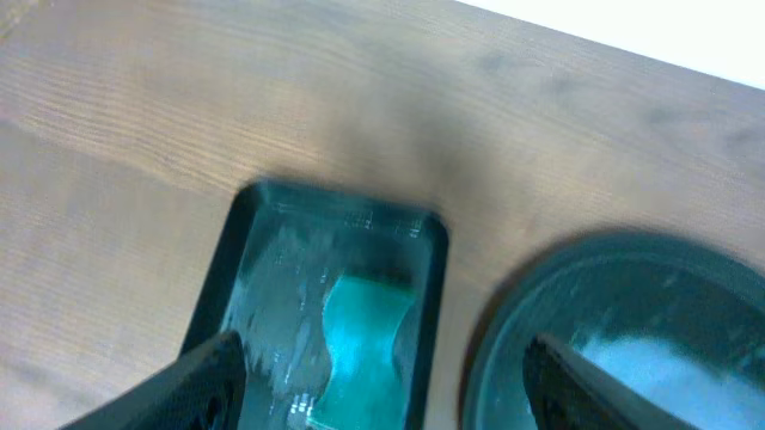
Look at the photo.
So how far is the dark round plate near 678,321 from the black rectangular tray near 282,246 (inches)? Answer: about 14.4 inches
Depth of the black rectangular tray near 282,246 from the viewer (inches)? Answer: about 14.0 inches
